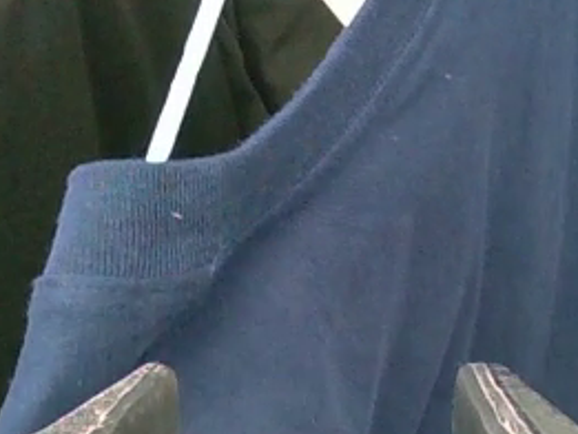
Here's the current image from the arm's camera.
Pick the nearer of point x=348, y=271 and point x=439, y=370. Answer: point x=348, y=271
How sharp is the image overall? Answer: The image is somewhat soft and grainy, with limited fine detail.
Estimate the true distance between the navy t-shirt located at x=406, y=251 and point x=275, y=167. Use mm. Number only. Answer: 77
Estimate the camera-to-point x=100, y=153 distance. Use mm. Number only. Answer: 376
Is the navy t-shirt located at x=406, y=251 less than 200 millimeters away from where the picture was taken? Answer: no
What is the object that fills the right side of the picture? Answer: It is a blue fabric garment with a ribbed neckline.
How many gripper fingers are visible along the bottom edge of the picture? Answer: Two gripper fingers are visible.
